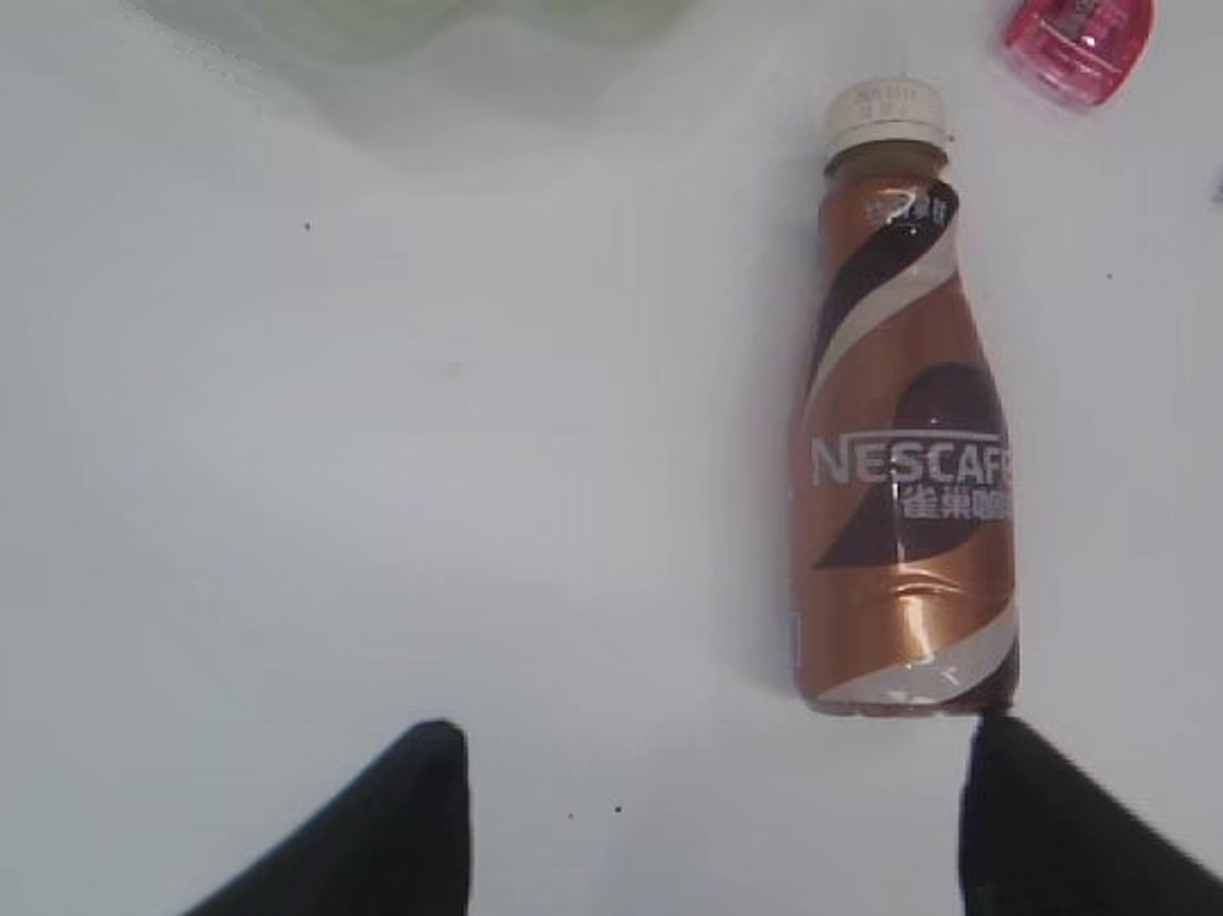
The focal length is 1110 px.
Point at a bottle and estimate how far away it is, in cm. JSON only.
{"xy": [905, 623], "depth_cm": 26.4}
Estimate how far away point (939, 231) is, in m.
0.285
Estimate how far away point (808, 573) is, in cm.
27.9
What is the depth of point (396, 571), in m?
0.300
